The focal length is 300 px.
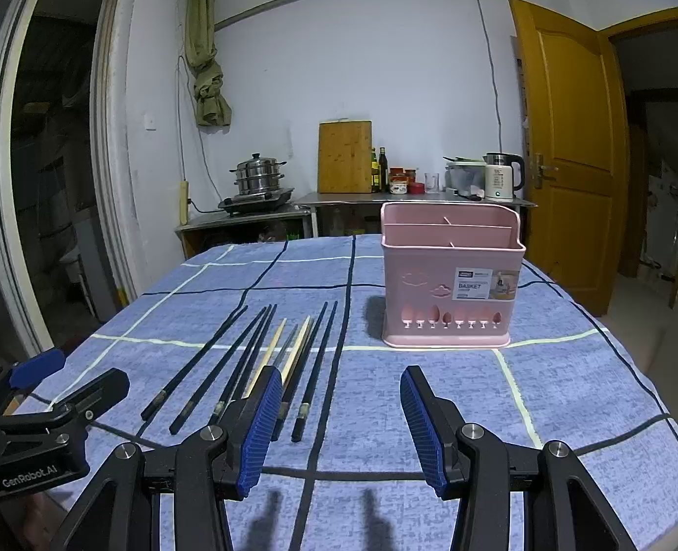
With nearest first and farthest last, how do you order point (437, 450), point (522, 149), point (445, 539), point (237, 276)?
point (437, 450) → point (445, 539) → point (237, 276) → point (522, 149)

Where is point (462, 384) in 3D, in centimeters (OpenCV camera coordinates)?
(11.1, 9.5, 24.2)

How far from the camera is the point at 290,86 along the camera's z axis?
157.6 cm

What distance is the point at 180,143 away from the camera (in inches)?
55.03

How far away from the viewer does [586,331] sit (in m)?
0.275

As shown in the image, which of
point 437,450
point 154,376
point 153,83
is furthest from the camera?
point 153,83

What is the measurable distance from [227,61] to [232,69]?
8.0 cm

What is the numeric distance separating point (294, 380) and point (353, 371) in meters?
0.057

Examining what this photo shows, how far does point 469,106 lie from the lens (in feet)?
4.907

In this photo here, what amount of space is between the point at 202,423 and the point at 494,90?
6.769 ft

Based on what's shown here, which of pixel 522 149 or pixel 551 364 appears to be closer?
pixel 551 364

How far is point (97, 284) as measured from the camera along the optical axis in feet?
5.154

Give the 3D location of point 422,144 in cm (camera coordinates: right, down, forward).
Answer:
(48.8, -77.6, 161.9)

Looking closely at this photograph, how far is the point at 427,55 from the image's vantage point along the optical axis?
1.417 meters

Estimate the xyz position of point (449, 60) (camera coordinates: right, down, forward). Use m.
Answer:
(0.663, -1.323, 1.404)

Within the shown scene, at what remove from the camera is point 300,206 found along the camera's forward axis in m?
1.383

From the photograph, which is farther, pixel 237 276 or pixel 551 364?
pixel 237 276

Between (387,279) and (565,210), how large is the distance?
5.253 ft

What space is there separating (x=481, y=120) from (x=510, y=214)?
1.647 m

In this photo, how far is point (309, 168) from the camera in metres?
1.749

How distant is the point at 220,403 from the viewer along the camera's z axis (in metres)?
0.238

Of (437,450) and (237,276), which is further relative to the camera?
(237,276)

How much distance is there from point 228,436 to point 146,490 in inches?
1.18
